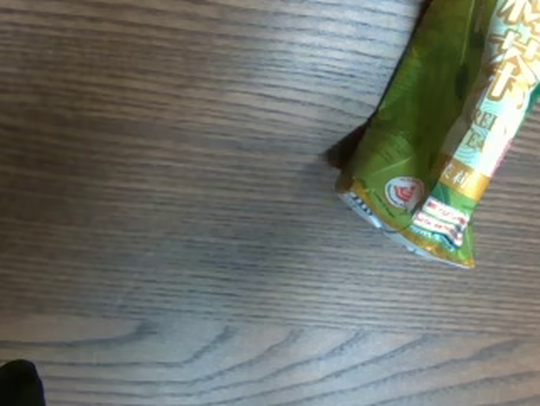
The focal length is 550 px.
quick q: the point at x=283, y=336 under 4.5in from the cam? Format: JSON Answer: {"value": false}
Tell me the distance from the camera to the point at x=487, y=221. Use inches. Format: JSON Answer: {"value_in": 9.6}
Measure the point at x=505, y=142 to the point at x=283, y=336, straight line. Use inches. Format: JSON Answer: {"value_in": 5.5}
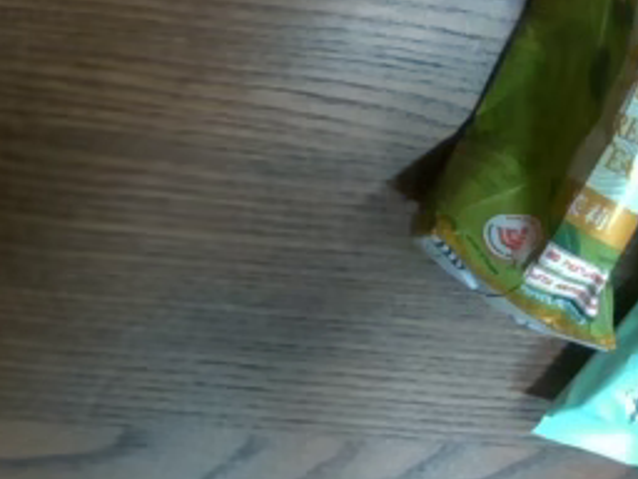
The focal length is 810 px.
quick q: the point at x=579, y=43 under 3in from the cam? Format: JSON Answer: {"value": false}
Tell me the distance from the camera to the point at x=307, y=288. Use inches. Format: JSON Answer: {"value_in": 9.5}
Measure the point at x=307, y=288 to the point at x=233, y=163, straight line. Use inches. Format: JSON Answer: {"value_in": 1.7}
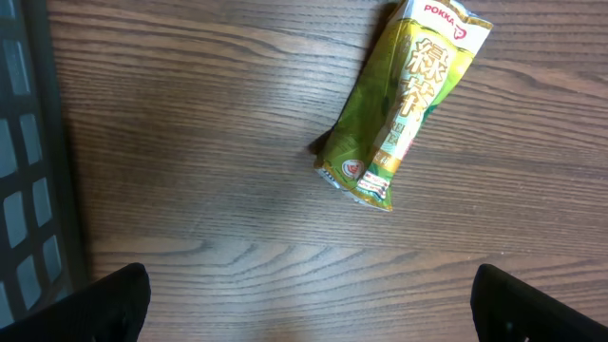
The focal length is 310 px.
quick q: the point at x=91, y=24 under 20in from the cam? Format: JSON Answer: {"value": true}
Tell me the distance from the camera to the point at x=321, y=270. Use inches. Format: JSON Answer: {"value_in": 10.5}
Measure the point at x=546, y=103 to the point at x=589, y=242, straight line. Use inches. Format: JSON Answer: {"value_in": 5.9}
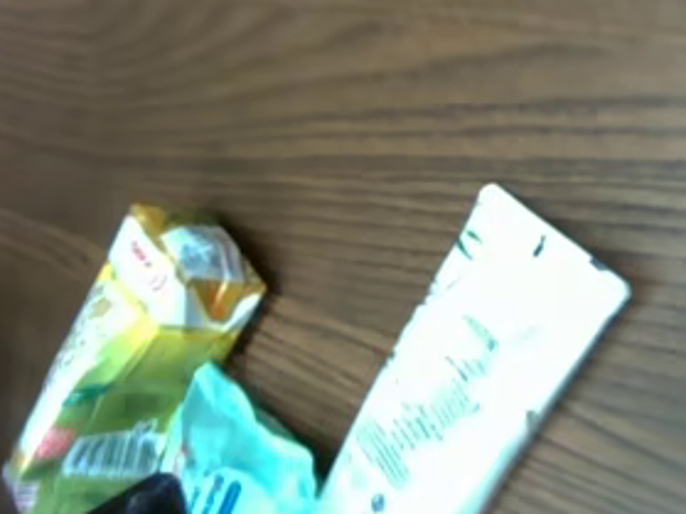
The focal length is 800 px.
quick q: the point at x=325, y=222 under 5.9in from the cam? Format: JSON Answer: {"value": false}
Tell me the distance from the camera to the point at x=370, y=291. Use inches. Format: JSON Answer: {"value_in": 12.4}
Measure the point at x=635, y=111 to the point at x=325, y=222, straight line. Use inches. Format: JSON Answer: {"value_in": 5.3}
